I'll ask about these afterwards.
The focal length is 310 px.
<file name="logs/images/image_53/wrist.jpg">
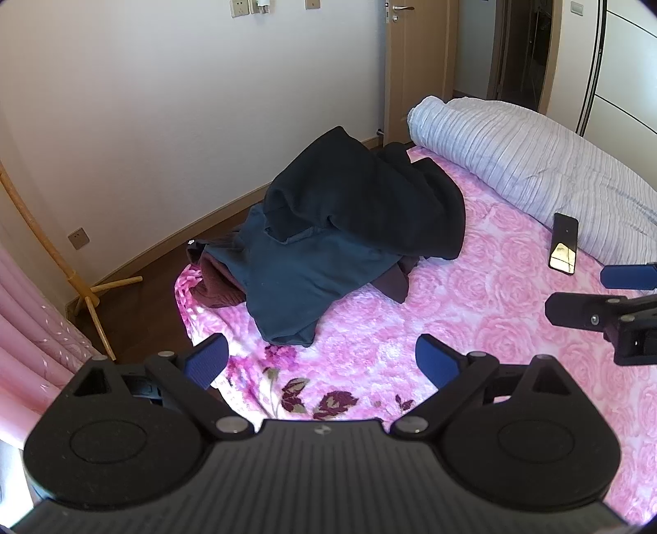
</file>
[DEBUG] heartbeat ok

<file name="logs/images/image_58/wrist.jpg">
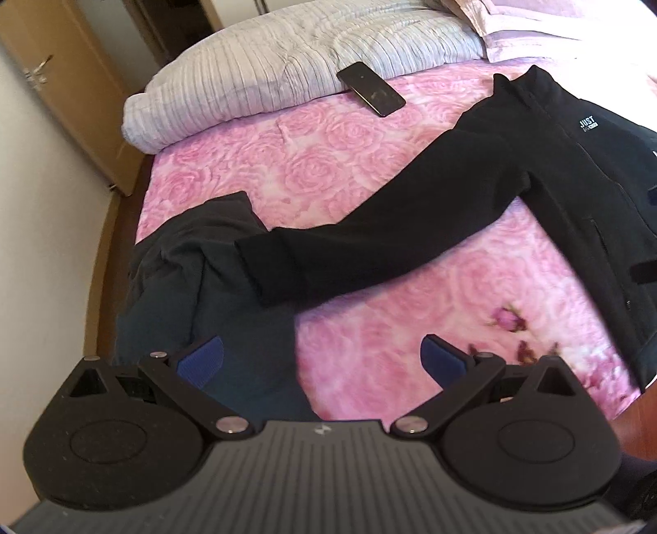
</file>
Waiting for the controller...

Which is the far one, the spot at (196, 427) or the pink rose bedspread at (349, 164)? pink rose bedspread at (349, 164)
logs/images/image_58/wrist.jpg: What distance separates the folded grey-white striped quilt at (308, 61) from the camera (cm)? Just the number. 58.2
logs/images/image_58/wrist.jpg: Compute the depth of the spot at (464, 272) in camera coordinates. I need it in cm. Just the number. 38.0
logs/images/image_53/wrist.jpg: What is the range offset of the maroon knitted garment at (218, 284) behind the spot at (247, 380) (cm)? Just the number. 7.7
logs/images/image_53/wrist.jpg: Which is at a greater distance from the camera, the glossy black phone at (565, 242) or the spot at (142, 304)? spot at (142, 304)
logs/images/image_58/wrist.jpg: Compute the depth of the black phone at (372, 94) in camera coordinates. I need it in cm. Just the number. 57.7
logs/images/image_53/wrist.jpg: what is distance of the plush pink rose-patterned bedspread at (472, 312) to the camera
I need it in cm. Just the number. 52.8
